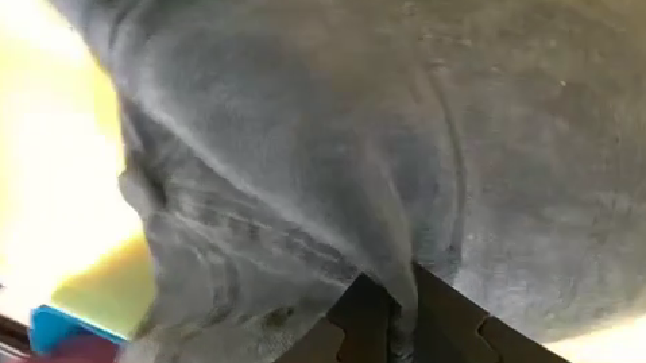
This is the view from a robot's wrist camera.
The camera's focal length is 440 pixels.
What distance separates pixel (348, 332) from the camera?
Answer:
0.068 metres
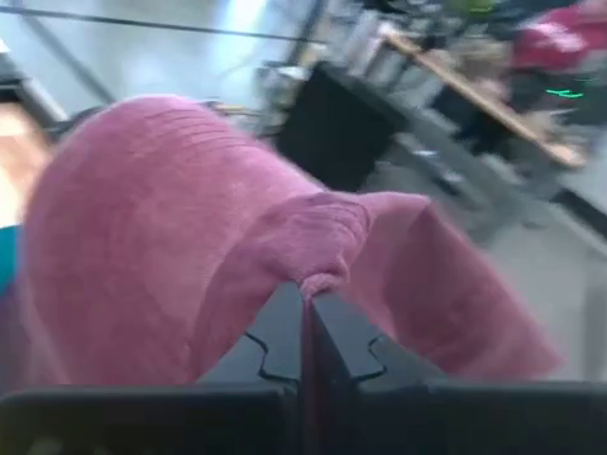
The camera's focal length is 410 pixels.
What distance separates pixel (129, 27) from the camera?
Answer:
2.856 metres
